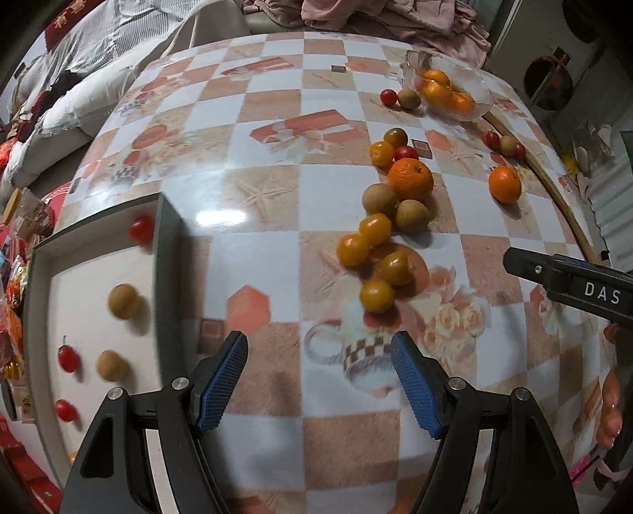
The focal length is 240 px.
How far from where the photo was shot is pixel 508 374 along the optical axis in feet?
0.472

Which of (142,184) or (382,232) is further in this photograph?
(142,184)

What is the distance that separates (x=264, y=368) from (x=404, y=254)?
0.116 metres

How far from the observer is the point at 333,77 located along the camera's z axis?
0.787 ft

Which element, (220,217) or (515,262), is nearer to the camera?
(515,262)

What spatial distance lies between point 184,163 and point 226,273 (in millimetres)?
125

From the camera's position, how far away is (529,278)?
114 mm

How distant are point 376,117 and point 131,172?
0.268 m

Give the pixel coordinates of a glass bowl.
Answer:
[480,92]

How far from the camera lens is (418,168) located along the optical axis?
0.525ft

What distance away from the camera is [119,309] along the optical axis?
126 millimetres

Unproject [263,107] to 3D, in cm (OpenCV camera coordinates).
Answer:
(-5.9, -17.4, 21.5)

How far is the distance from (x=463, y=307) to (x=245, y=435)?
0.181 metres

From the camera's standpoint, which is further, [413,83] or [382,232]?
[413,83]

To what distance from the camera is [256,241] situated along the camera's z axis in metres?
0.169

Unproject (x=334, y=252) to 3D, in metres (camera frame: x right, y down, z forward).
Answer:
(0.011, -0.012, 0.169)

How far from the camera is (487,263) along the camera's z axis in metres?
0.172

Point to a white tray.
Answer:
(99, 253)

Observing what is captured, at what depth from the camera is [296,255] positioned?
16.7cm
